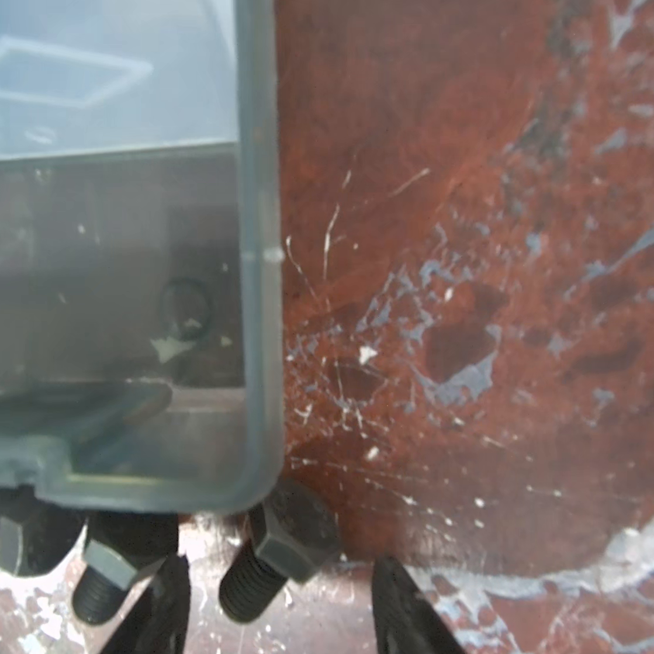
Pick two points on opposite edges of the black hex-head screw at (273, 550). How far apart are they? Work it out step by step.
Real size ≈ 3.6 cm
Edges: (220, 604), (323, 502)
Size in the image = √((323 - 220)² + (604 - 502)²) = 145 px
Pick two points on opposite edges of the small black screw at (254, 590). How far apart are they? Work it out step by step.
Real size ≈ 1.3 cm
Edges: (228, 570), (270, 602)
Size in the image = √((270 - 228)² + (602 - 570)²) = 53 px
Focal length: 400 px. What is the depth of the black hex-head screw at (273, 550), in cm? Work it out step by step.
Depth = focal length × real size / size in the image = 400 × 3.6 / 145 = 9.9 cm
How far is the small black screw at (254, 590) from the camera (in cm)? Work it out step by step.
Depth = focal length × real size / size in the image = 400 × 1.3 / 53 = 9.8 cm
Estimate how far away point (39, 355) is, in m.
0.112
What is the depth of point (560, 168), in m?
0.093
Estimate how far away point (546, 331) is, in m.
0.097
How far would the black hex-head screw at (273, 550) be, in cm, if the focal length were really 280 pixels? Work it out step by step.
Depth = focal length × real size / size in the image = 280 × 3.6 / 145 = 7.0 cm
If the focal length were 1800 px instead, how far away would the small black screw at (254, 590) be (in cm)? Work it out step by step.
Depth = focal length × real size / size in the image = 1800 × 1.3 / 53 = 44.2 cm
